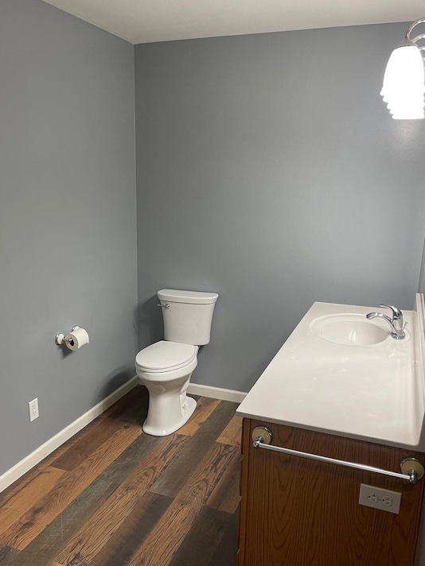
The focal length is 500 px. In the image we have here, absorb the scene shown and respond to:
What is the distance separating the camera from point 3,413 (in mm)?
2441

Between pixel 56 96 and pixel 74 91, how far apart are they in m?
0.18

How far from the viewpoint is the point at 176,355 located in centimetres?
308

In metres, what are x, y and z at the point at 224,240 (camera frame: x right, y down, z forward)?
(0.08, -0.28, 3.36)

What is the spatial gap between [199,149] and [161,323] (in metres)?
1.25

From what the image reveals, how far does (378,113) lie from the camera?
2.90m

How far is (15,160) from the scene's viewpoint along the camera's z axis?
2396 millimetres

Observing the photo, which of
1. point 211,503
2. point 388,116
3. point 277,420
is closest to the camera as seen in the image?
point 277,420

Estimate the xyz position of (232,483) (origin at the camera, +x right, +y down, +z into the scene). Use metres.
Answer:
(0.10, 1.04, 2.59)

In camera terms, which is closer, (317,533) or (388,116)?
(317,533)

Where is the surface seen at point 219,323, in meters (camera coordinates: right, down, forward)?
(0.05, 0.28, 3.48)

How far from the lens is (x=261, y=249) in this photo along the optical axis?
328 cm

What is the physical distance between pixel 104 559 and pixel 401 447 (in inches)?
53.8

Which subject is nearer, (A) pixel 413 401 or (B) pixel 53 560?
(A) pixel 413 401

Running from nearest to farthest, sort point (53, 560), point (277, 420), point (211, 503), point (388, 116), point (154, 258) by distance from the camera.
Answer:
point (277, 420) → point (53, 560) → point (211, 503) → point (388, 116) → point (154, 258)

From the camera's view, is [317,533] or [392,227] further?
[392,227]

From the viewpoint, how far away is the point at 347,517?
147 centimetres

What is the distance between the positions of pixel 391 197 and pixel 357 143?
372mm

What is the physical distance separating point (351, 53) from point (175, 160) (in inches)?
48.6

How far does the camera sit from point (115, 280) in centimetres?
337

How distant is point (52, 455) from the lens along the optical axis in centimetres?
280

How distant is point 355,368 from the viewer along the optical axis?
1934mm

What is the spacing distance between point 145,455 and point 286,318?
1.24 m
